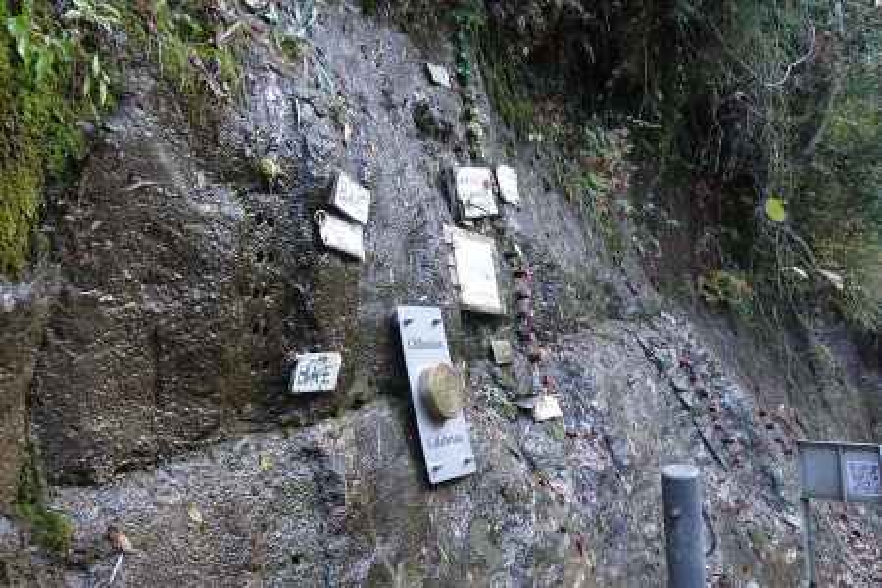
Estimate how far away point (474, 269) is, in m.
2.699
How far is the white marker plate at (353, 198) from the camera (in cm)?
210.5
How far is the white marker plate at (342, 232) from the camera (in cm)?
206.5
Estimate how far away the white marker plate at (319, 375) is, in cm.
193.3
